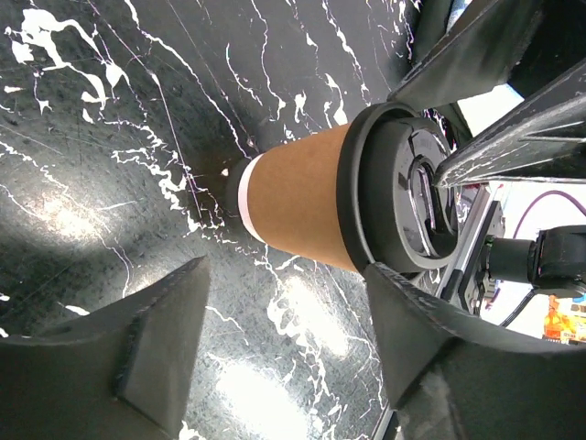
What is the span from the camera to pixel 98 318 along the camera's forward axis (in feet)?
0.27

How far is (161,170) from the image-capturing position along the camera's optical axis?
0.596 feet

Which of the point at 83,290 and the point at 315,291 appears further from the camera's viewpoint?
the point at 315,291

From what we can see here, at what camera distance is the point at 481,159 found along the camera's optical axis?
149 millimetres

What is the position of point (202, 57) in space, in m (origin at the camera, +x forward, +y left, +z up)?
(0.196, 0.051, 0.092)

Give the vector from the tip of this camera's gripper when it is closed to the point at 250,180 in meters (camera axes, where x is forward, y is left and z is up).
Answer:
(0.053, 0.023, 0.044)

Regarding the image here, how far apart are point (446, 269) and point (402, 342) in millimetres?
393

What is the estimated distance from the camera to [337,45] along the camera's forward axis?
279mm

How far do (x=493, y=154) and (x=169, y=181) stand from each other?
15.3 centimetres

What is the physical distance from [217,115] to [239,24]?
0.195 ft

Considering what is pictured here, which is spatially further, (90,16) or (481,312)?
(481,312)

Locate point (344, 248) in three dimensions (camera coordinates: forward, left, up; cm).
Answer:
(15.3, -2.2, -1.1)

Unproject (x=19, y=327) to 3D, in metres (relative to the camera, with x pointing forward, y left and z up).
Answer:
(0.142, 0.110, -0.042)

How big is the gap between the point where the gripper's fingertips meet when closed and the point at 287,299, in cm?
10.7

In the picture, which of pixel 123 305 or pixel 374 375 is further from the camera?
pixel 374 375

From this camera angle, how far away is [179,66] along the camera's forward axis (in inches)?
7.35

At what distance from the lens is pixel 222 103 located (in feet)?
0.68

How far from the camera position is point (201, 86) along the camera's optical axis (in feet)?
0.64

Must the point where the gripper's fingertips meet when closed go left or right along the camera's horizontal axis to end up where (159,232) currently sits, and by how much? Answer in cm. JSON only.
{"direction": "left", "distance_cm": 6.7}

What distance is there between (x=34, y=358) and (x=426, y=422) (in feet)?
0.27

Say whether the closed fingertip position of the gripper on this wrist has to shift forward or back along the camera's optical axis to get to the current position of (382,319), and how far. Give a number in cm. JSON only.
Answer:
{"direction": "back", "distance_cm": 2.4}

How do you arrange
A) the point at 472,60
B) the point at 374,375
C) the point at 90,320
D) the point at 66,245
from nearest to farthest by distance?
1. the point at 90,320
2. the point at 66,245
3. the point at 472,60
4. the point at 374,375

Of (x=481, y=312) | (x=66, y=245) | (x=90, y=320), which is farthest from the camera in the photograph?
(x=481, y=312)

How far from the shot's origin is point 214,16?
20.1cm

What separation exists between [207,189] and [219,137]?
0.103ft

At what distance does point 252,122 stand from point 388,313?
0.15m

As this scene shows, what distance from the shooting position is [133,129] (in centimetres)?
17.1
